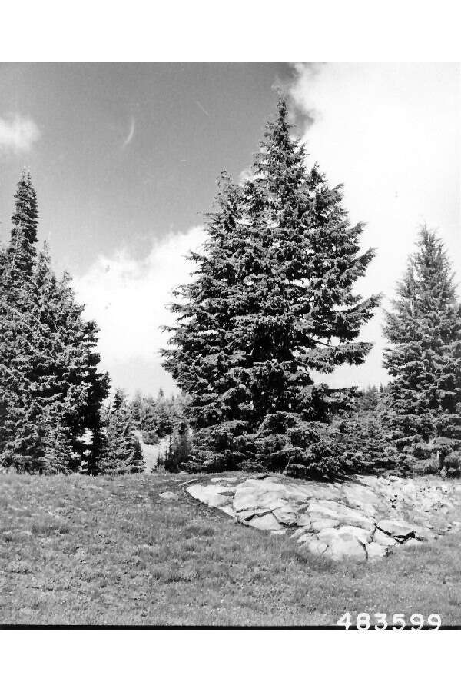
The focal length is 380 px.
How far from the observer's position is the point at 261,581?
9.16 m

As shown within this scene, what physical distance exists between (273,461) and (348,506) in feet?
11.2

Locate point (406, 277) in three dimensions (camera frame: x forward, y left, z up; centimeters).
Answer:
(2292, -1057, 414)

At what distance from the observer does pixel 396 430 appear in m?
22.0

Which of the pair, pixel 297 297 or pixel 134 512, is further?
pixel 297 297

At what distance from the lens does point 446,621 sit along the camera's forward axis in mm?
8680

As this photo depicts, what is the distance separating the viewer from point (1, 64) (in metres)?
11.4

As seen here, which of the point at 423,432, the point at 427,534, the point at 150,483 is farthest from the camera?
the point at 423,432

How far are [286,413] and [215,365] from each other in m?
4.42

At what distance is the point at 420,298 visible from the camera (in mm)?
21375

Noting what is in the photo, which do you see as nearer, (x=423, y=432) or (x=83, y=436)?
(x=423, y=432)

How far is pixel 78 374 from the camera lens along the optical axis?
24062 mm

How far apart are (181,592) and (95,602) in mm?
1841

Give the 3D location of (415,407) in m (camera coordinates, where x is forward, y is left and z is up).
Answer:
(21.03, -10.20, -3.42)

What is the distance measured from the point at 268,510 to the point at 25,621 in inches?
263

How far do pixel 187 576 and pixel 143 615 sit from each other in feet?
4.56

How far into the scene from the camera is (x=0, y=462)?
20938 mm

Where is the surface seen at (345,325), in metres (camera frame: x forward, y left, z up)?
(15.27, -4.60, 0.82)

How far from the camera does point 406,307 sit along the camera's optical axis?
23016 mm

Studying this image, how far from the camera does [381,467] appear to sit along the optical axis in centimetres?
1952

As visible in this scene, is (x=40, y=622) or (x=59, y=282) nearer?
(x=40, y=622)

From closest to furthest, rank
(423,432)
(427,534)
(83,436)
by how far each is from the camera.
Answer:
(427,534), (423,432), (83,436)

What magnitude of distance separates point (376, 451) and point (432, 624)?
13994 millimetres
